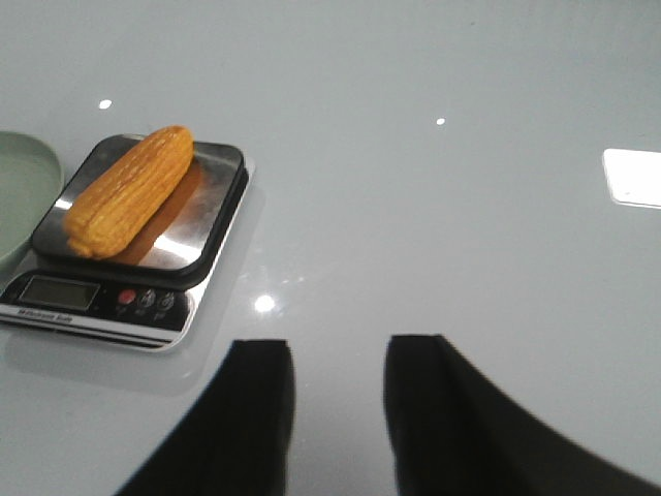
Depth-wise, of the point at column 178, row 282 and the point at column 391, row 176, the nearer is the point at column 178, row 282.
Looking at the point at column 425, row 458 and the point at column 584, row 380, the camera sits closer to the point at column 425, row 458.
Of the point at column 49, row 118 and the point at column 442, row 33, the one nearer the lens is the point at column 49, row 118.
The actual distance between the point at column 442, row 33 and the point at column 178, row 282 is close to 45.5 centimetres.
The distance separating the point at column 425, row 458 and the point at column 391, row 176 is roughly 39.8 centimetres.
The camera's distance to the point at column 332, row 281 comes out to 39.3 centimetres.
